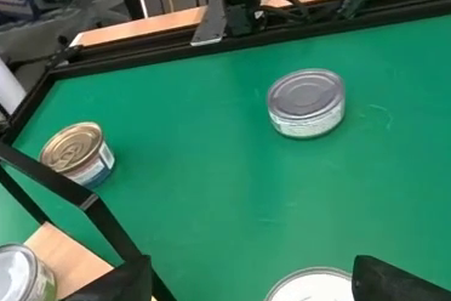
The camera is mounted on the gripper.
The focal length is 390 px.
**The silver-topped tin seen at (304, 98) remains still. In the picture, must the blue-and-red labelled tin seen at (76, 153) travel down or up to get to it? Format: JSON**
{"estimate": "up"}

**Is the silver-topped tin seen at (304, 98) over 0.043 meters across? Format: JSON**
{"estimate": true}

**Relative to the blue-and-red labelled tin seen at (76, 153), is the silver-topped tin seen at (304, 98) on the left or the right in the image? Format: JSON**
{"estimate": "right"}

